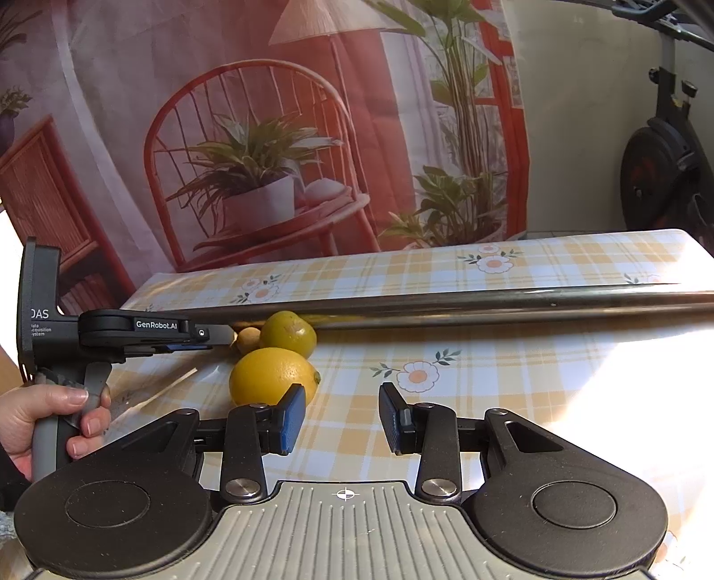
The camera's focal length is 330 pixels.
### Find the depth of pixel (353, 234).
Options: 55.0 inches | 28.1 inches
28.1 inches

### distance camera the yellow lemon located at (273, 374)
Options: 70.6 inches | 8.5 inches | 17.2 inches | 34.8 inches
8.5 inches

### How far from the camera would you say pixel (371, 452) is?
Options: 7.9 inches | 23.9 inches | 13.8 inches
7.9 inches

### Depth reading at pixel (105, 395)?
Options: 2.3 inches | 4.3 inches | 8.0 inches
8.0 inches

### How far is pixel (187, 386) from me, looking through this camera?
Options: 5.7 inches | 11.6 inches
11.6 inches

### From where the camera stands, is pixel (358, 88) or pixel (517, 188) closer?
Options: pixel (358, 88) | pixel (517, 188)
pixel (358, 88)

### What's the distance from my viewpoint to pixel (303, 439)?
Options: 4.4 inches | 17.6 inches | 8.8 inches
8.8 inches

